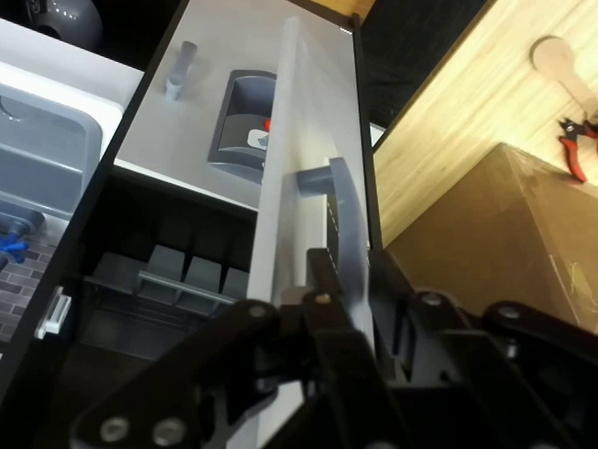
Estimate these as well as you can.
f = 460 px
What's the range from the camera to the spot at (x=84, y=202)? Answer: 0.388 meters
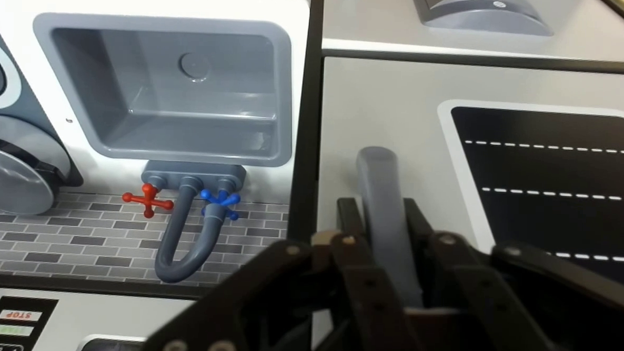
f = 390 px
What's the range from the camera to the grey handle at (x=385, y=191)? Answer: 0.166 meters
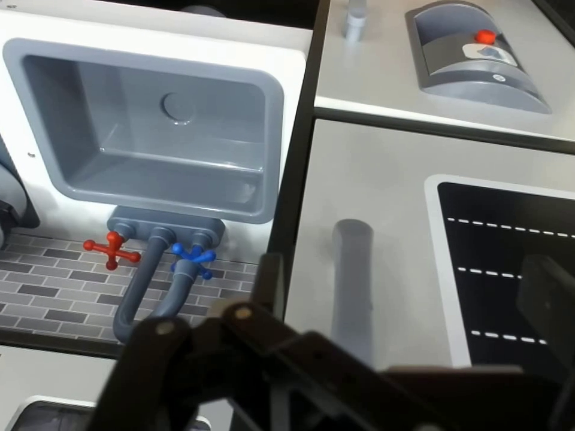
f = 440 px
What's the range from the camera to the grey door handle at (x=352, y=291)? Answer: 0.177 meters
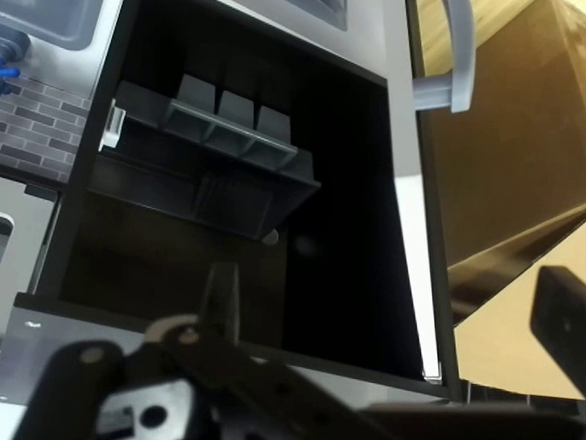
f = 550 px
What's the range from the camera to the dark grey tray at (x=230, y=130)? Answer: 0.532 meters
